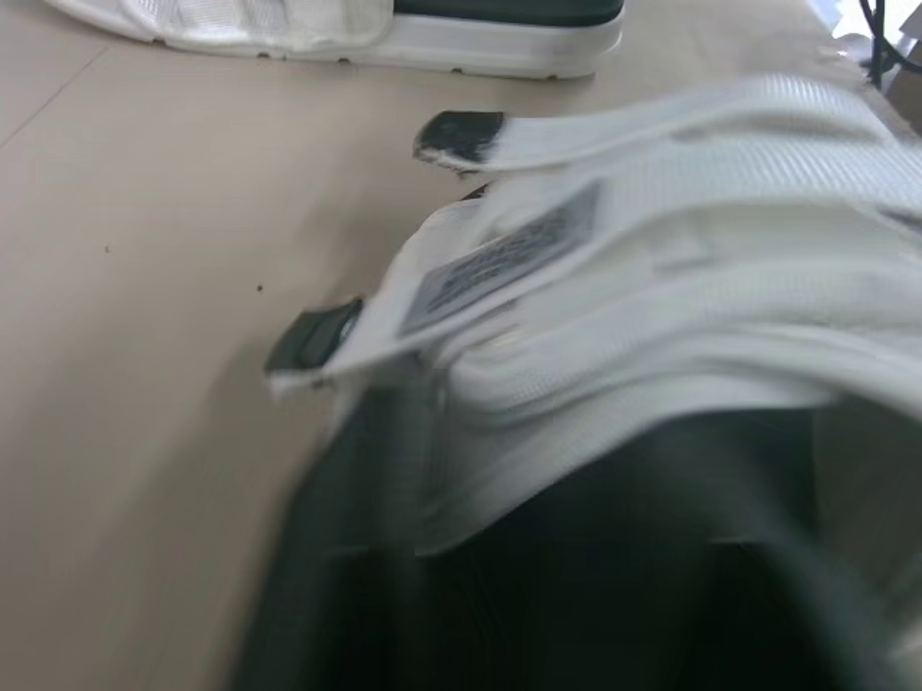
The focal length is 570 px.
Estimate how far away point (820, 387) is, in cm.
6.6
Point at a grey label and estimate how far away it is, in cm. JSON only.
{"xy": [453, 287], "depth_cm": 8.8}
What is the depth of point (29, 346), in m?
0.144
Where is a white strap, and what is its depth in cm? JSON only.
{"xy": [555, 137], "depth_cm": 12.0}
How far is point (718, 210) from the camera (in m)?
0.076
